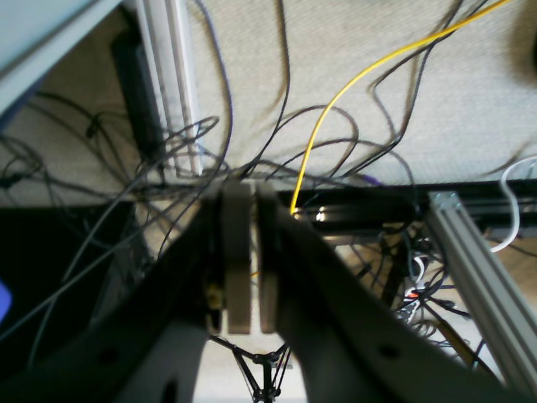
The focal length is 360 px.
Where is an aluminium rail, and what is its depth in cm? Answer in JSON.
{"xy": [489, 284], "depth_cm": 59.7}
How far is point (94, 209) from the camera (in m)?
0.811
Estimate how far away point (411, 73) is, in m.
0.615
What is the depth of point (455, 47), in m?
0.582
